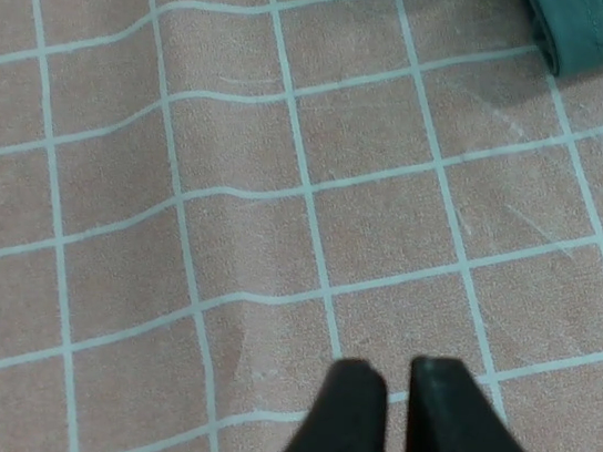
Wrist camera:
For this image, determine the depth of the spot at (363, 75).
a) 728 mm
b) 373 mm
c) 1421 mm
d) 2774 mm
b
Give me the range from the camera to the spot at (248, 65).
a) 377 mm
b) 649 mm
a
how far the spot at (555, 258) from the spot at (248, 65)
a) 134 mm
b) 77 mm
a
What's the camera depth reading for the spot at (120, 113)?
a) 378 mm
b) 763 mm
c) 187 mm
a
